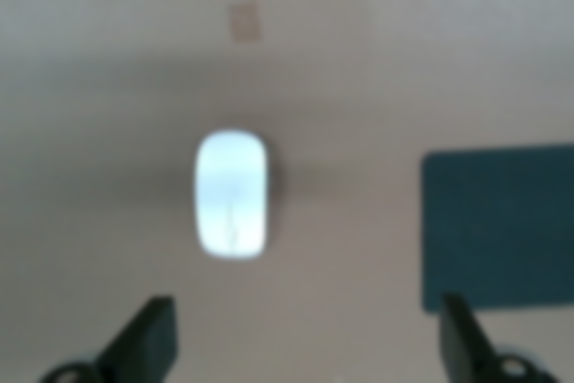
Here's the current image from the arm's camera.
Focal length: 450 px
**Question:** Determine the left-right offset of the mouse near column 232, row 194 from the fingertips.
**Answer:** Left by 8.0 cm

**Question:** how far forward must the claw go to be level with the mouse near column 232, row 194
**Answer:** Approximately 21.7 cm

